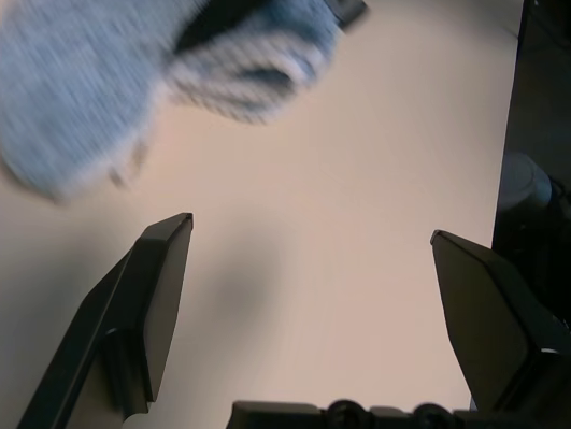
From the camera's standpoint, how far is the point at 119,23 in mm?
250

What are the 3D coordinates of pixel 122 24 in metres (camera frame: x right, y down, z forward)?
(-0.097, -0.113, 0.251)

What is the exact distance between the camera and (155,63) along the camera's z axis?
0.252 meters

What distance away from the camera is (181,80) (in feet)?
0.844

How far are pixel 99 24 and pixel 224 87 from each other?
0.080 m

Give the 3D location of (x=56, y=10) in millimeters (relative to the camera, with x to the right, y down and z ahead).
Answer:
(-130, -117, 239)

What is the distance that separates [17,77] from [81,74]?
0.031 meters

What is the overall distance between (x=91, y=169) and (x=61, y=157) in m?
0.016

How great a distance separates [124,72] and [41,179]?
7.7 cm

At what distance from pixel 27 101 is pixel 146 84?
0.063m

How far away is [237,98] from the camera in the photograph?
0.271 metres

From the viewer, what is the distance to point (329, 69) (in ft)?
1.021

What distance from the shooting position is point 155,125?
0.248 metres

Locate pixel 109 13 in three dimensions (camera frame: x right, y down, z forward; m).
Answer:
(-0.105, -0.119, 0.249)

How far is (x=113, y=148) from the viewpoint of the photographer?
23.2 cm

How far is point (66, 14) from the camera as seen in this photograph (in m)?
0.240

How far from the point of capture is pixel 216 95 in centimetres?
26.7
